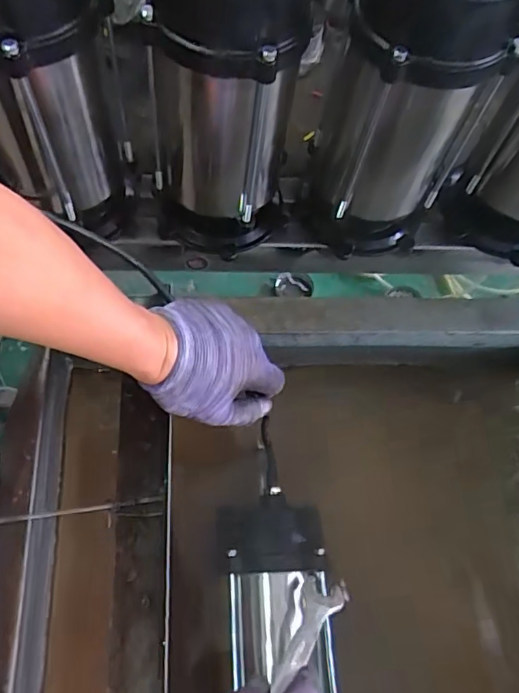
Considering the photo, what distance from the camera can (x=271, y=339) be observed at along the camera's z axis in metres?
0.569

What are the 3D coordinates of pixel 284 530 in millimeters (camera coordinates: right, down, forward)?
(26, 194, 573)

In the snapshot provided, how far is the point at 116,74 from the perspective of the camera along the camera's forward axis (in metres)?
0.756

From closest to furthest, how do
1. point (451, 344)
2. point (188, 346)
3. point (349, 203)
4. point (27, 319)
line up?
point (27, 319) → point (188, 346) → point (349, 203) → point (451, 344)

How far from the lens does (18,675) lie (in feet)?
1.414

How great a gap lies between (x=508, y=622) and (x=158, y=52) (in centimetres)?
61.7

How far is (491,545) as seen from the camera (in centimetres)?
58.6

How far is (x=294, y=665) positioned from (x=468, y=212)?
19.27 inches

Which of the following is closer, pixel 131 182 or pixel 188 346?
pixel 188 346

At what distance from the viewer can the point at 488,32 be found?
15.69 inches

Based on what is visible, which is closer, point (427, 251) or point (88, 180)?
point (88, 180)

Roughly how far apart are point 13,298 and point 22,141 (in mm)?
237

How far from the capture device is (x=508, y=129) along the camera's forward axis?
1.755ft

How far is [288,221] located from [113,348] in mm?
316

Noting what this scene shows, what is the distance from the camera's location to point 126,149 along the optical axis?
21.93 inches

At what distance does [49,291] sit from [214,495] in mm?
418

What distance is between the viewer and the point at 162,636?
421mm

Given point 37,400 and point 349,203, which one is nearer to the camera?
point 37,400

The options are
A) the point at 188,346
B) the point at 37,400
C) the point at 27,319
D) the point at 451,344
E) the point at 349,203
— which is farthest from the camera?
the point at 451,344

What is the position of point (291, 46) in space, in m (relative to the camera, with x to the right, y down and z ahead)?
(0.023, -0.220, 0.401)

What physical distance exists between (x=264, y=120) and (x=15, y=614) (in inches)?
17.73

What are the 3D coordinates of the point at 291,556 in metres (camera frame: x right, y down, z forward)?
(0.033, 0.217, 0.561)

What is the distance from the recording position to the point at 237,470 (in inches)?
26.40
